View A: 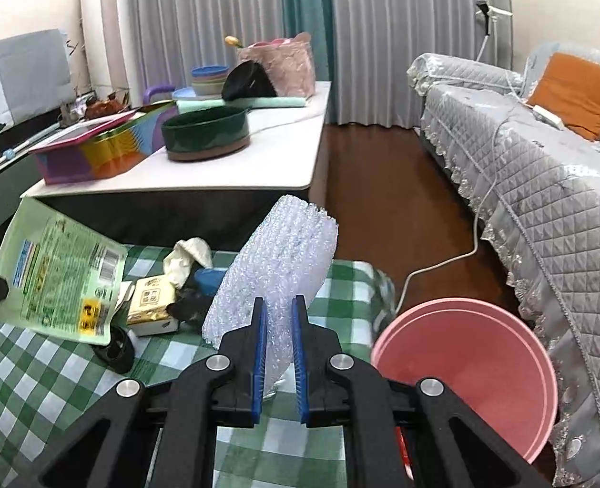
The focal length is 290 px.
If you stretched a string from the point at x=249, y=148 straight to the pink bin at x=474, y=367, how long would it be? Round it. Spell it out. Forty-nine centimetres.
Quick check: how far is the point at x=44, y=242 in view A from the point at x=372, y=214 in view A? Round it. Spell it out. One hundred one centimetres.
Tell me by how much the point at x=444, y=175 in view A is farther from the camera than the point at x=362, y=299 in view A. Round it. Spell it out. One hundred one centimetres.
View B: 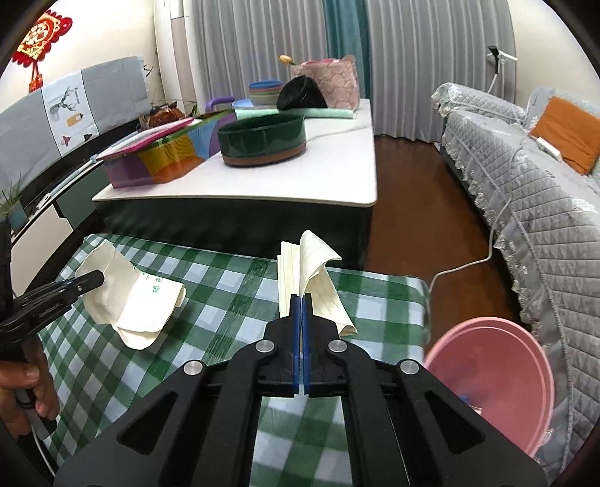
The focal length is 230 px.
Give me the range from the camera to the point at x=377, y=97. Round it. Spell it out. One hundred fifty-five centimetres.
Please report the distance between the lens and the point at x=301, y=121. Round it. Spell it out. Thirty-one centimetres.
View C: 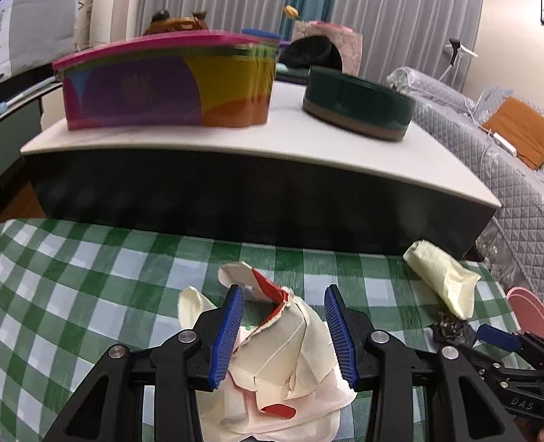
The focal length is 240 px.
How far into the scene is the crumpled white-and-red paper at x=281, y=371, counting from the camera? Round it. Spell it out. Thirteen centimetres.
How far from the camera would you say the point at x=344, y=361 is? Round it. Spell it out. Seven centimetres.
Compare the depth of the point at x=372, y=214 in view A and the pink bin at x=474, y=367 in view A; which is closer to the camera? The pink bin at x=474, y=367 in view A.
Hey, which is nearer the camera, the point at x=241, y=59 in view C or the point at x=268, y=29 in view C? The point at x=241, y=59 in view C.
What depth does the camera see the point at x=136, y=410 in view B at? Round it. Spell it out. Four centimetres.
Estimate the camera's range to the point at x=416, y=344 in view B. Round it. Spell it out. Twenty centimetres.
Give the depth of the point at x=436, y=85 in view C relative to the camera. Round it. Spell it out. One hundred seventeen centimetres.
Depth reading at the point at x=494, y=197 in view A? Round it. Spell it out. Seventy-one centimetres.
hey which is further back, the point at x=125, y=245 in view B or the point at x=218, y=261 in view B The point at x=125, y=245 in view B.
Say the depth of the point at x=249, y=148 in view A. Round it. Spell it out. Forty-three centimetres.
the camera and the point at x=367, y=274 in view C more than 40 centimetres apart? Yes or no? No.
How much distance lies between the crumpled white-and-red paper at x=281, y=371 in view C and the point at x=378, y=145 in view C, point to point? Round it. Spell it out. Twenty-three centimetres.
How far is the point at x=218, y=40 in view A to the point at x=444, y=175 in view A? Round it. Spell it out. One hundred seventy-seven centimetres.
